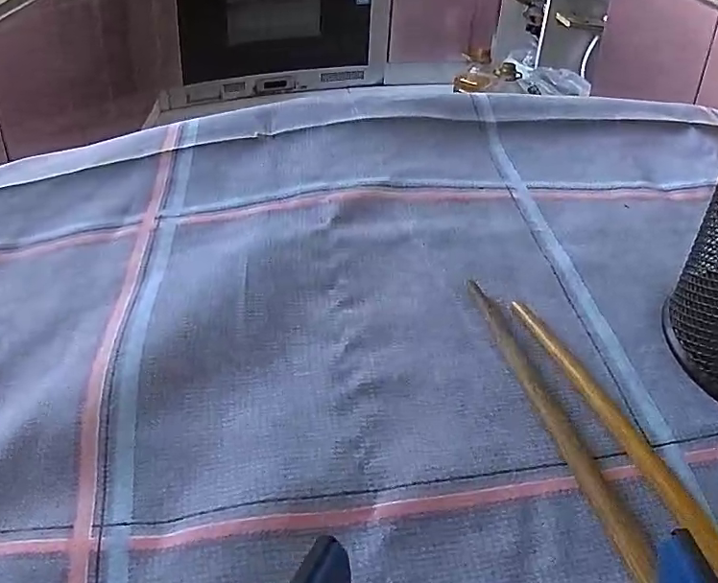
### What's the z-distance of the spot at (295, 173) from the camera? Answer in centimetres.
Seen from the camera, the spot at (295, 173) lies at a depth of 27.2 cm.

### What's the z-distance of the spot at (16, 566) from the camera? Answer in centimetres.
Seen from the camera, the spot at (16, 566) lies at a depth of 13.0 cm.

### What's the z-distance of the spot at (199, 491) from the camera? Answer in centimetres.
Seen from the camera, the spot at (199, 491) lies at a depth of 15.0 cm.

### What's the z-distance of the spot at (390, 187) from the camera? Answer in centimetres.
Seen from the camera, the spot at (390, 187) lies at a depth of 26.2 cm.

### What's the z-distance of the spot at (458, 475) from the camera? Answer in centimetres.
Seen from the camera, the spot at (458, 475) lies at a depth of 15.1 cm.

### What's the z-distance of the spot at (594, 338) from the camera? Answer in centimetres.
Seen from the camera, the spot at (594, 338) lies at a depth of 19.1 cm.

